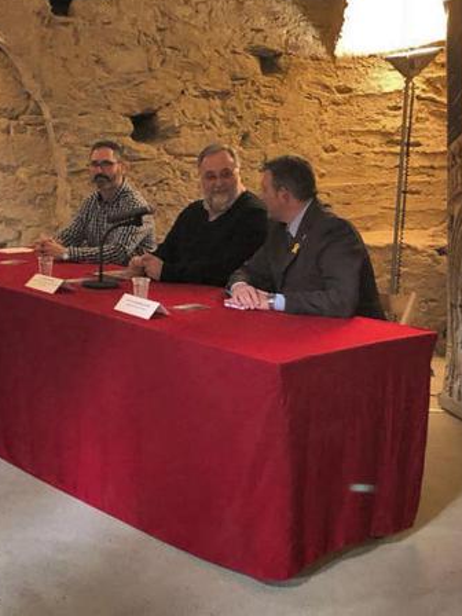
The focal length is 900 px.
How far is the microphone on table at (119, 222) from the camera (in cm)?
378.5
